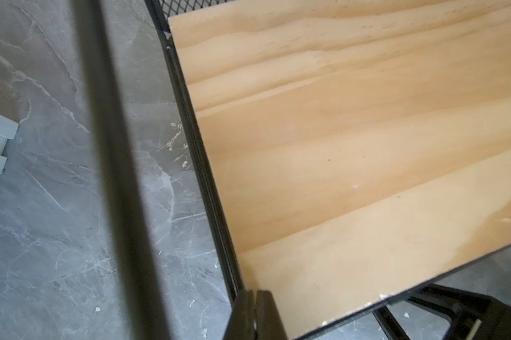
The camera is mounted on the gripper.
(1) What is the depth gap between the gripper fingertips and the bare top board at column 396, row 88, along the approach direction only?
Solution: 76 mm
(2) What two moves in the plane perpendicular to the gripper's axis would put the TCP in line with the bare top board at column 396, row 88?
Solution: 81 mm to the right, 63 mm up
